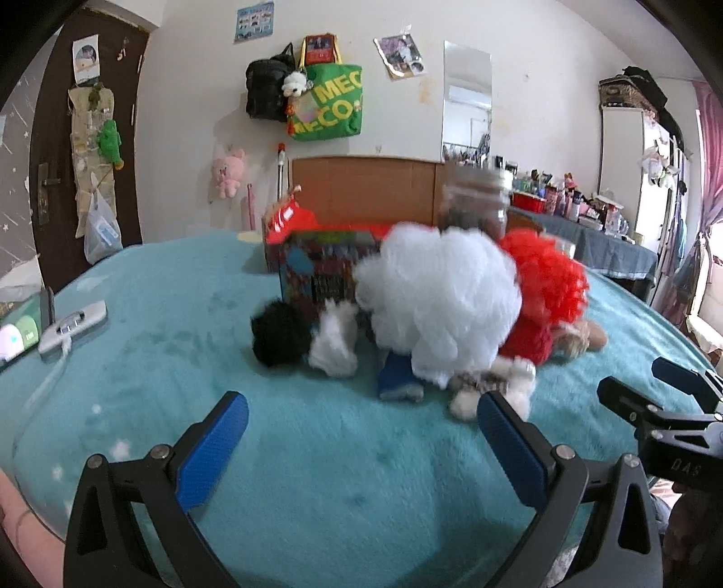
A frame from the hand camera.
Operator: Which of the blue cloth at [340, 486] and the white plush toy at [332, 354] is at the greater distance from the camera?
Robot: white plush toy
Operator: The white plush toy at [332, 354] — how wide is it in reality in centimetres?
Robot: 2.6
